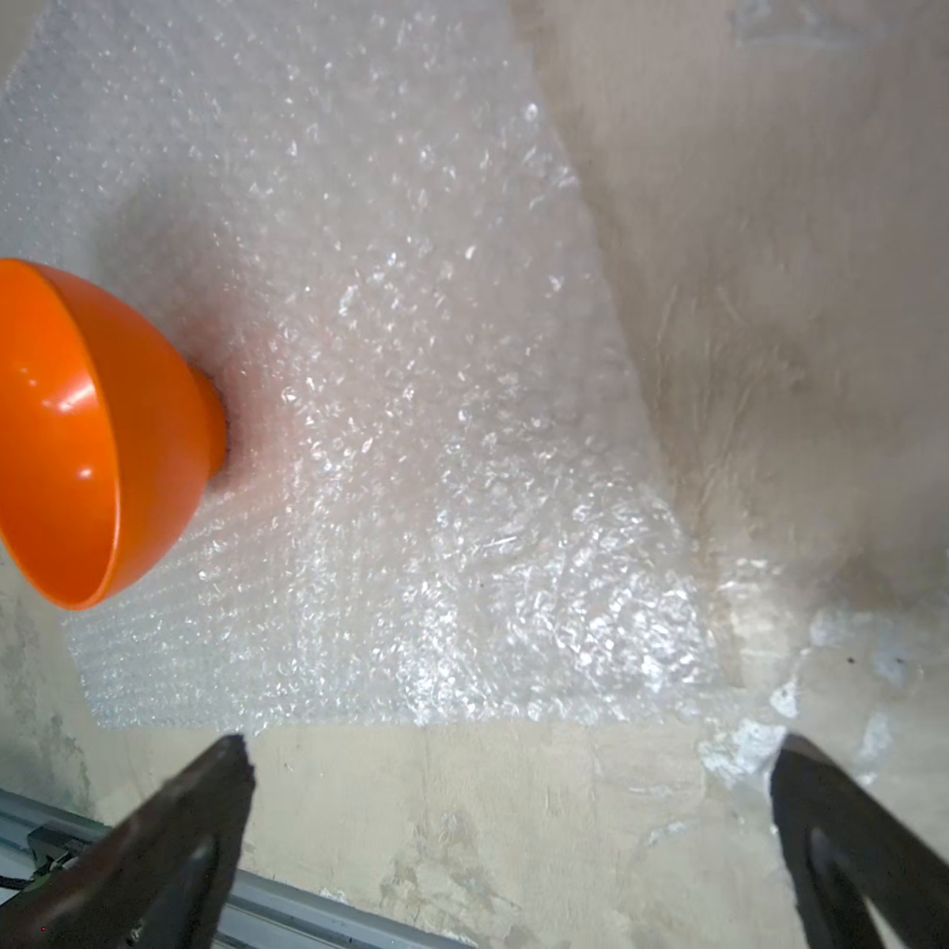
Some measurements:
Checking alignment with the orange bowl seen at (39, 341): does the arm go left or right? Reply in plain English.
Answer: I'm going with left.
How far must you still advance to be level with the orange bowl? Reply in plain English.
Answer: About 14.5 cm, forward only.
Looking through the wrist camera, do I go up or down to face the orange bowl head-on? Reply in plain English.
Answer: The gripper should go up.
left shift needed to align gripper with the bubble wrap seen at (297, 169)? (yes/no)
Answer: yes
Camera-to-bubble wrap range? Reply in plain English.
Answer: It's about 18.1 cm away.
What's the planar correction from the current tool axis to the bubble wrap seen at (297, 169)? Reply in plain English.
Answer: Move 7.5 cm left and 9.2 cm up.
